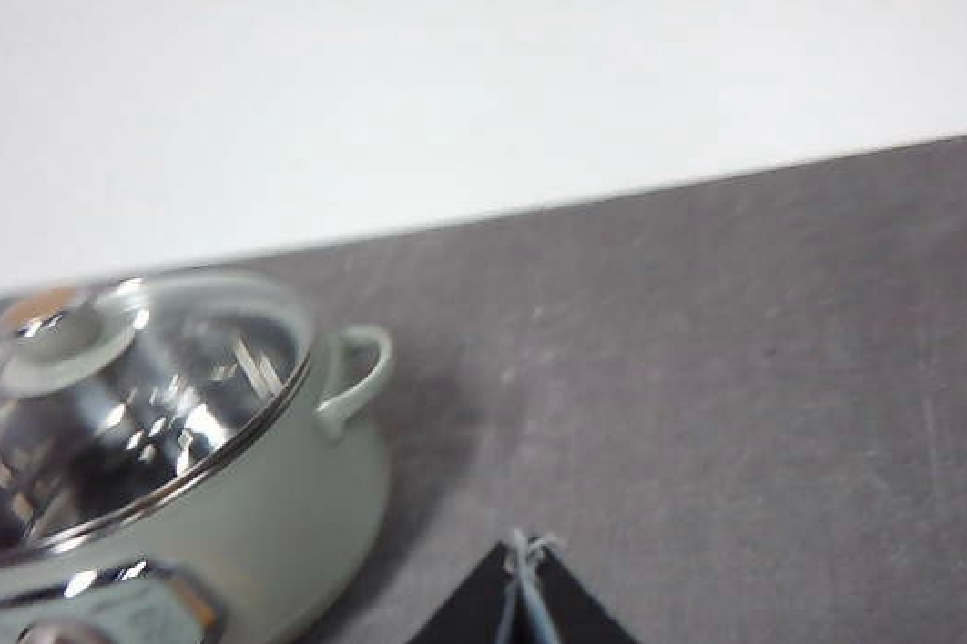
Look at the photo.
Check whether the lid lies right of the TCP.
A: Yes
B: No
B: No
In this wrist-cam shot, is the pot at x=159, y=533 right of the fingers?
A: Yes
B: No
B: No
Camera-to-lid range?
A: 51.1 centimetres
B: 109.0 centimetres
A: 51.1 centimetres
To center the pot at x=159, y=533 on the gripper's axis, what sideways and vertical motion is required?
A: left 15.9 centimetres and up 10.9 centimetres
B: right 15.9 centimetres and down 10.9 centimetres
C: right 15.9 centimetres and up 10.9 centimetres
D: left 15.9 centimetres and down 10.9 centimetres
D: left 15.9 centimetres and down 10.9 centimetres
